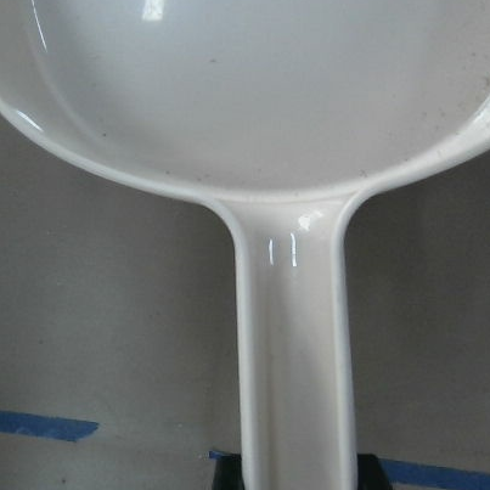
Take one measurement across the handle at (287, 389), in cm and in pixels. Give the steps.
Actual size ≈ 3.0 cm
Opposite edges: (240, 392), (350, 387)
Size in the image = √((350 - 240)² + (392 - 387)²) = 110 px
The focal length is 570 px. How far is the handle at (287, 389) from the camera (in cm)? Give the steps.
Depth = focal length × actual size / size in the image = 570 × 3.0 / 110 = 15.5 cm
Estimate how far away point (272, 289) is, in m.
0.159
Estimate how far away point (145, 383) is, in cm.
25.6
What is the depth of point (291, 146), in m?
0.214
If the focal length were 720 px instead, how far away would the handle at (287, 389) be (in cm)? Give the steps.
Depth = focal length × actual size / size in the image = 720 × 3.0 / 110 = 19.6 cm
